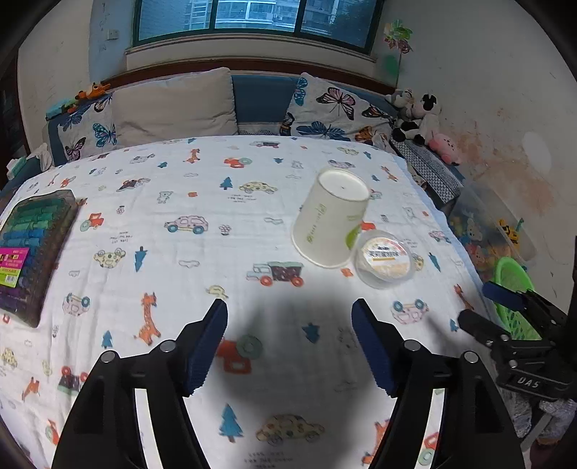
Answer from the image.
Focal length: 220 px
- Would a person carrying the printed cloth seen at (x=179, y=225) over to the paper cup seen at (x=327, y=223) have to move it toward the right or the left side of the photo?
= right
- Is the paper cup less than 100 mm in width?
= yep
